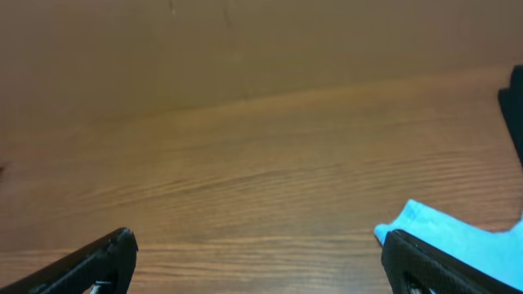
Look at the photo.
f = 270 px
How should I move — left/right, up/down — so the gripper aims at the light blue garment at (489,250)? Round it. -> right by 23 centimeters, then down by 14 centimeters
